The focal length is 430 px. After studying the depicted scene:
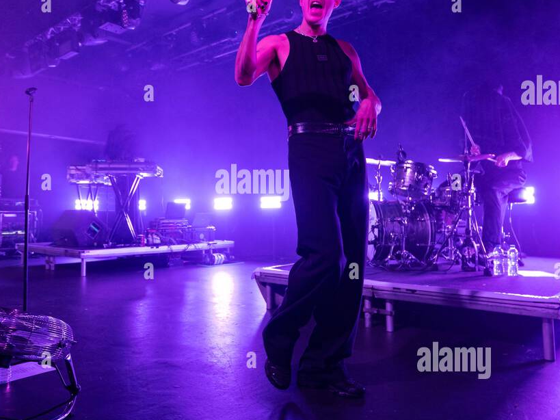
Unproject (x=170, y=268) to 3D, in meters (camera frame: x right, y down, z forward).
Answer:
(-2.22, 1.18, 8.56)

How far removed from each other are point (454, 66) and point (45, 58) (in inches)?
338

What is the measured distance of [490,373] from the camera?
2810 millimetres

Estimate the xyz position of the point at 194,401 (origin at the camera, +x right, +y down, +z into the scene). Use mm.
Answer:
(-448, 997, 2203)

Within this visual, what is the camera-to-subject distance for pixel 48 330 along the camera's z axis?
186 cm

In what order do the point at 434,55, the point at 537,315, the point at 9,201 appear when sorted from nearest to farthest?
the point at 537,315, the point at 434,55, the point at 9,201

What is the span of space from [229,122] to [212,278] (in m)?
6.36

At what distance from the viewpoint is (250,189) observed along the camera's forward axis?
11581 mm

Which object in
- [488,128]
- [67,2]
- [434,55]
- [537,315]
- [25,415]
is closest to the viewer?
[25,415]

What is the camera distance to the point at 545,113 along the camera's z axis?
7.23m

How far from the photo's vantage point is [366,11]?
8863 mm

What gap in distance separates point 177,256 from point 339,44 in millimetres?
7786

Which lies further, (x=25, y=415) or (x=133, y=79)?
(x=133, y=79)

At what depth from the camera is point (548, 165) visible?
717cm

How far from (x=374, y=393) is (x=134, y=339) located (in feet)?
6.39

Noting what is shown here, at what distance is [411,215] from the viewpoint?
504cm

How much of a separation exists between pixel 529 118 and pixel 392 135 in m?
2.43

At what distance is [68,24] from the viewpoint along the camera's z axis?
9002 millimetres

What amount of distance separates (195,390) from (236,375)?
322mm

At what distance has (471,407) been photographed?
7.38 feet

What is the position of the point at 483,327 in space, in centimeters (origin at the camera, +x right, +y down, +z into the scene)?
(187, 109, 412)

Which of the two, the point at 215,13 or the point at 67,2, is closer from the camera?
the point at 67,2

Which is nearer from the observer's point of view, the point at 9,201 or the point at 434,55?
the point at 434,55
